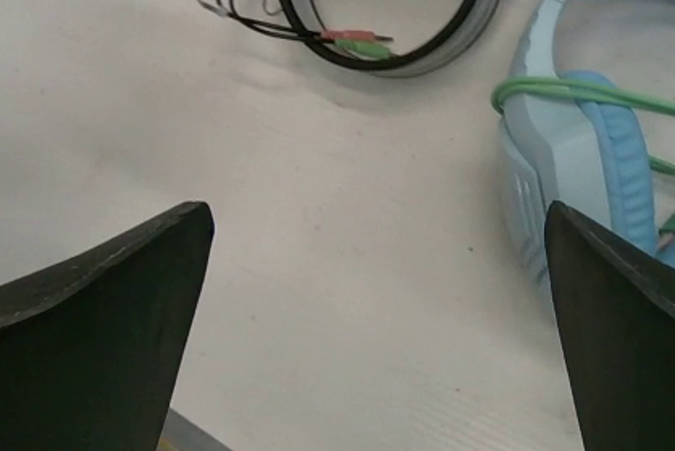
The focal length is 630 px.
how far do I still have to push forward to be even with the padded ear cup at <619, 133>
Answer: 91 mm
Is the pointing axis of your fingers within 50 mm of the padded ear cup at <619, 133>?
Answer: no
